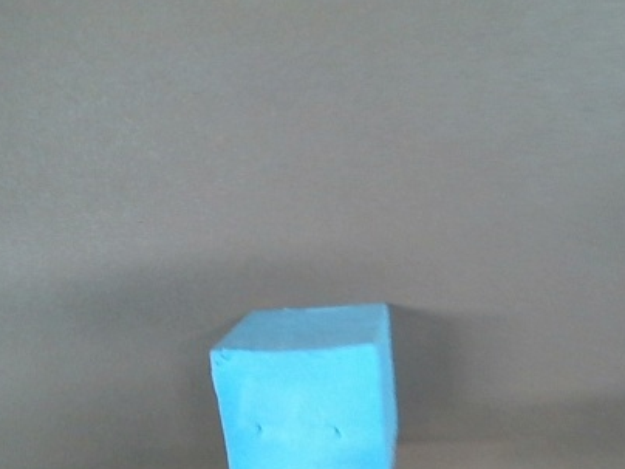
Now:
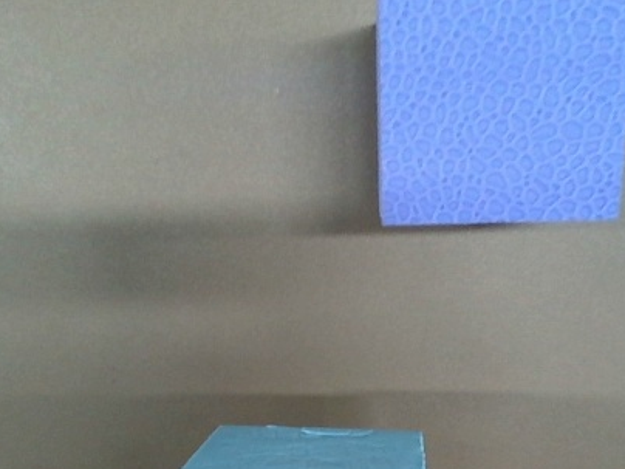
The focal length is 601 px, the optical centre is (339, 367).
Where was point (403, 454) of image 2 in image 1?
moved
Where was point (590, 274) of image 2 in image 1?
out of view
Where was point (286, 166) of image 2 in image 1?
out of view
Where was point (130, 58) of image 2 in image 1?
out of view
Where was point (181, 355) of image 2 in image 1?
out of view
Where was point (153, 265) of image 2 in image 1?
out of view
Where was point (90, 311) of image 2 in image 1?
out of view
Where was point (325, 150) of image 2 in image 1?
out of view
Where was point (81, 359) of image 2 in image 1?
out of view
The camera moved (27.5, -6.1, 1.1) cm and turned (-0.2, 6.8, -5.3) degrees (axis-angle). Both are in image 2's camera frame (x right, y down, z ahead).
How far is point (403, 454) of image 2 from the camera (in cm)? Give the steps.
In image 1: it moved, so can't triangulate
Estimated depth ≈ 15.8 cm
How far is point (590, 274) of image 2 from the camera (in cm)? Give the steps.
In image 1: out of view, so can't triangulate
Estimated depth ≈ 20.5 cm
